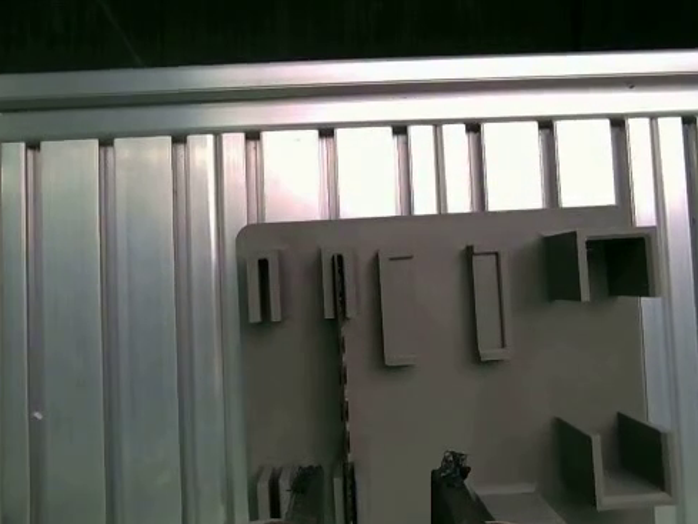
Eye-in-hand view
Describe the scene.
A grey board with several raised slots and holders lies on a ribbed silver metal surface. Two dark gripper fingers reach in from the bottom edge. The area beyond the metal surface is dark.

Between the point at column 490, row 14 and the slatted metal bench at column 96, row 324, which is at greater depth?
point at column 490, row 14

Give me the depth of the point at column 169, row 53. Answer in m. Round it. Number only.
1.07

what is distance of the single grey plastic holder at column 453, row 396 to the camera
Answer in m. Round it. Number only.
0.30

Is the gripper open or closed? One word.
Open

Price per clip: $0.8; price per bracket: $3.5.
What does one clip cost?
One clip costs $0.8.

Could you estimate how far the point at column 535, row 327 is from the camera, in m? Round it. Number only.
0.30

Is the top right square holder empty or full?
The top right square holder is empty.

